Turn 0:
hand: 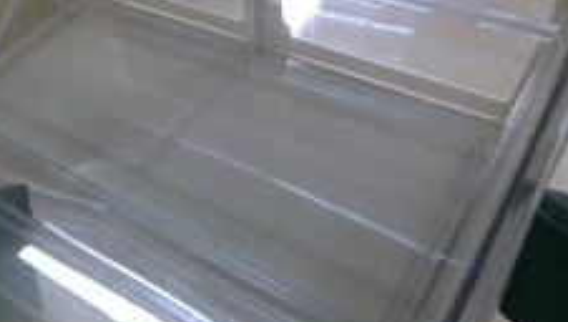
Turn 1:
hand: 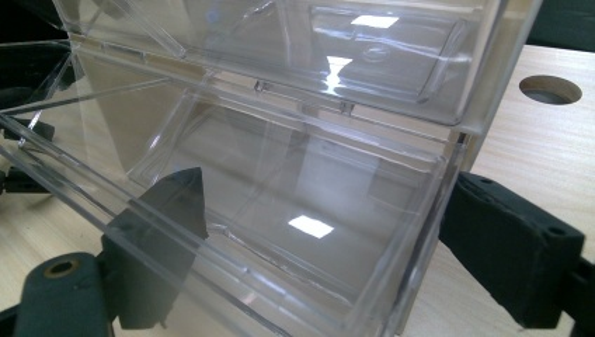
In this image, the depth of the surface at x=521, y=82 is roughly 0.315 m.
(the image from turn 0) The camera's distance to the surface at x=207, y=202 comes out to 0.217 m.
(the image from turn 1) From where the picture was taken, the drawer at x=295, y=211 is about 0.238 m away.
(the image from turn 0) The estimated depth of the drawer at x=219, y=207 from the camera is 0.215 m.
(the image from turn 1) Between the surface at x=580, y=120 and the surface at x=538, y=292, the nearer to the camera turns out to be the surface at x=538, y=292.
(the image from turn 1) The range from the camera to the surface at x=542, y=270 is 0.067 m.
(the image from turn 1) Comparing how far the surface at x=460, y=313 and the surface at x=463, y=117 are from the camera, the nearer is the surface at x=463, y=117.
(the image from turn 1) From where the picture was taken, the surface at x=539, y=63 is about 0.330 m away.
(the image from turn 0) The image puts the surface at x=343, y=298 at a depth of 0.192 m.
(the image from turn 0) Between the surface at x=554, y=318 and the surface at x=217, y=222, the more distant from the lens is the surface at x=217, y=222.
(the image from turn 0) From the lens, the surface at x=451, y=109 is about 0.243 m away.
